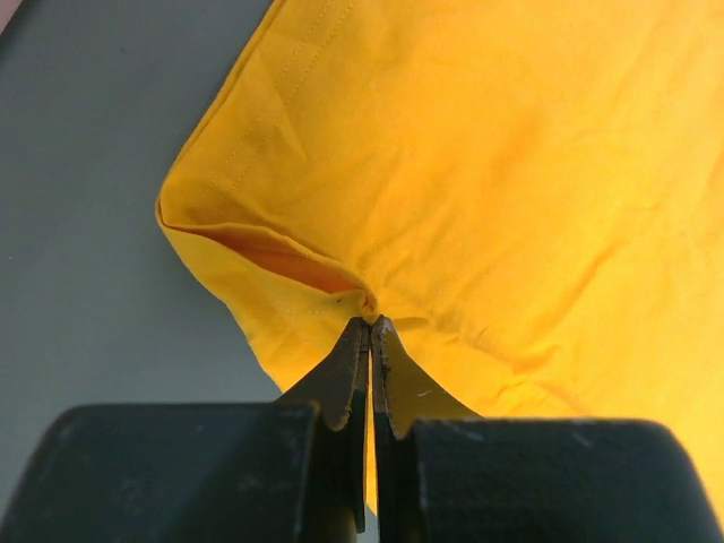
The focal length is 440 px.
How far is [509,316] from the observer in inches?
8.31

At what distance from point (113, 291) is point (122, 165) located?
47 millimetres

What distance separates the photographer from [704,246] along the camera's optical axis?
23.8cm

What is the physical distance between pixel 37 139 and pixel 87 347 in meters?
0.08

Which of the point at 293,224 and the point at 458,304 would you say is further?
the point at 458,304

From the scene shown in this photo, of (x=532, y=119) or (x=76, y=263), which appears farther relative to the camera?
(x=532, y=119)

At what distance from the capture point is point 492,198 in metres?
0.20

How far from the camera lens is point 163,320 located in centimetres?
17.2

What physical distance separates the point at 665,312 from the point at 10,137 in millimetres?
305

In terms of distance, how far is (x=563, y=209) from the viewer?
209mm

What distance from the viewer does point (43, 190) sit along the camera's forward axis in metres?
0.15

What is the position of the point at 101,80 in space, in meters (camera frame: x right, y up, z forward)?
(-0.093, 0.067, 0.152)

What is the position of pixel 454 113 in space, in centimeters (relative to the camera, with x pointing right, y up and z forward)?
(3.6, 6.7, 18.6)

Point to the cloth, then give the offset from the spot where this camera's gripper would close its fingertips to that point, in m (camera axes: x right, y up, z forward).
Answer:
(485, 192), offset (0.052, 0.054, 0.047)

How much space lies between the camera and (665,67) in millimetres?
211

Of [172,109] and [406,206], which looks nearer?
[172,109]

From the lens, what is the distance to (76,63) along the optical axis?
14.9 centimetres

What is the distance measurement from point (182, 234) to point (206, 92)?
2.10 inches
